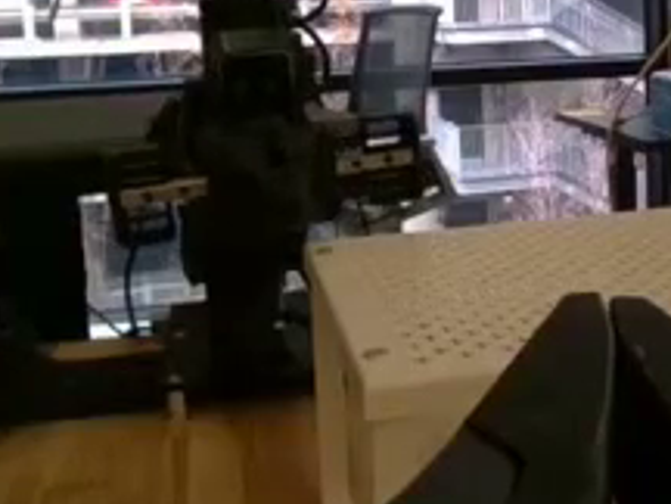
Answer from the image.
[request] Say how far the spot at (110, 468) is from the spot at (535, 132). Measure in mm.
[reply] 3180 mm
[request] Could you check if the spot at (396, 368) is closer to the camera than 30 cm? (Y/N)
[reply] N
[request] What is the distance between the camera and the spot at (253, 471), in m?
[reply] 0.664 m
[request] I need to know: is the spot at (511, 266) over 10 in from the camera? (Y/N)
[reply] Y
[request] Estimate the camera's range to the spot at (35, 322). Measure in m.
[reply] 1.189 m
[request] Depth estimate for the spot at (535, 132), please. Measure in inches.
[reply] 145.1 in
